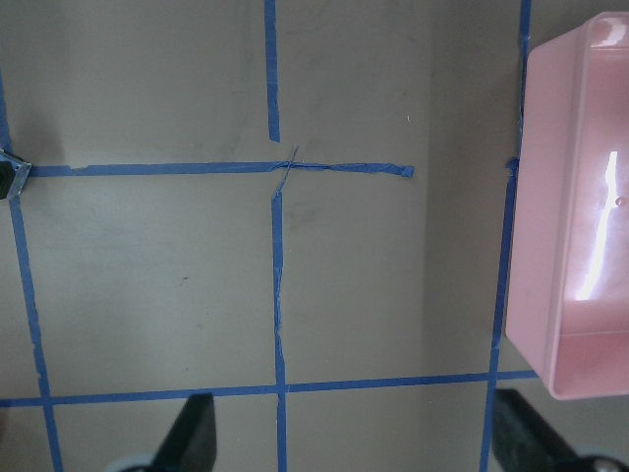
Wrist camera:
the spot at pixel <269, 147>/the spot at pixel <205, 402> closer to camera = spot at pixel <205, 402>
measured distance the spot at pixel <452, 403> to the spot at pixel <269, 147> (inches) = 14
the spot at pixel <337, 401> camera depth (inches) = 20
3D distance between the spot at pixel <115, 419> and the spot at pixel <352, 133> (inches) = 15
the spot at pixel <452, 403> observed depth (inches) = 20
the spot at pixel <115, 419> depth (from camera) (inches) = 19
the spot at pixel <279, 415> depth from viewpoint (inches) = 20
lens-to-spot at pixel <352, 133> distance (inches) = 17
